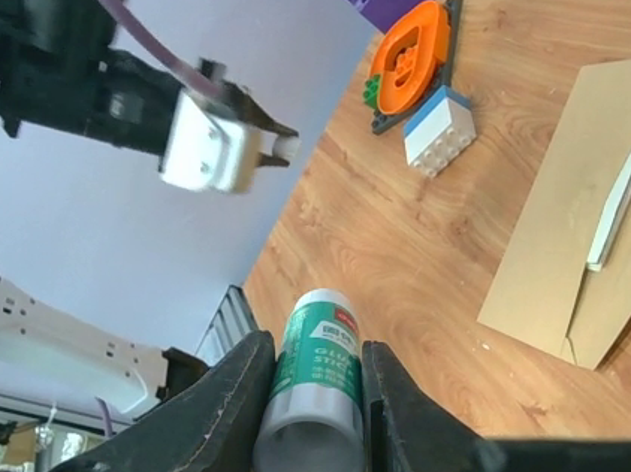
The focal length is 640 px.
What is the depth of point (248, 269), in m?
1.020
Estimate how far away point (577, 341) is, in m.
0.421
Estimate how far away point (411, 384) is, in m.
0.110
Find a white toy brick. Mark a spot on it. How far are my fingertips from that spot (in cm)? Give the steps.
Where the fingertips would meet: at (317, 350), depth ~ 14.9 cm
White toy brick: at (440, 133), depth ~ 59.5 cm
Forward = object depth - fingertip depth = 59.5 - 14.9 = 44.6 cm
Right of the fingertips ~ 9.6 cm
Down from the fingertips ~ -14.7 cm
Distance = sqrt(forward**2 + right**2 + down**2) = sqrt(44.6**2 + 9.6**2 + (-14.7)**2) = 47.9 cm
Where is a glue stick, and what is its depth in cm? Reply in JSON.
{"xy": [308, 448], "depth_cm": 11.2}
